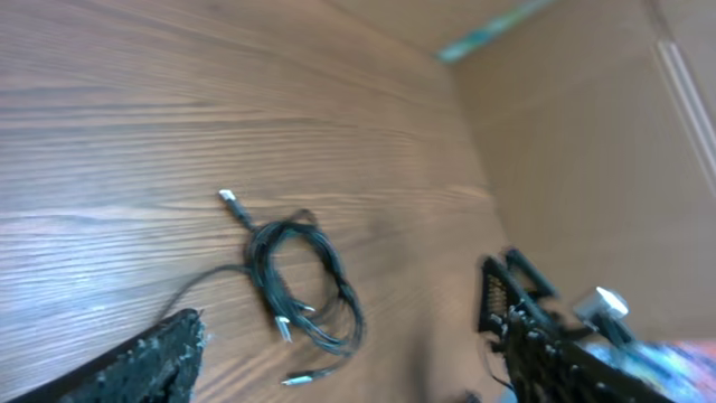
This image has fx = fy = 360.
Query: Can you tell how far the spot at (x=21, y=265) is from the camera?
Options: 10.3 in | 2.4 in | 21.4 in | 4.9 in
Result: 10.3 in
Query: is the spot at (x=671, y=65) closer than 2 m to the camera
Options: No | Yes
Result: Yes
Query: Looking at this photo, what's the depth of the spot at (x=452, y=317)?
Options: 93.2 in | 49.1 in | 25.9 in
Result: 25.9 in
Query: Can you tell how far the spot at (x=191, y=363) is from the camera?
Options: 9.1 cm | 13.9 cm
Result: 9.1 cm
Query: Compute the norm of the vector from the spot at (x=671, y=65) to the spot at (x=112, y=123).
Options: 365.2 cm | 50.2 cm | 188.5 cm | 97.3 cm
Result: 97.3 cm
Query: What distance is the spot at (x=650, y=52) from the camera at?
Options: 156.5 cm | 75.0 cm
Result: 75.0 cm
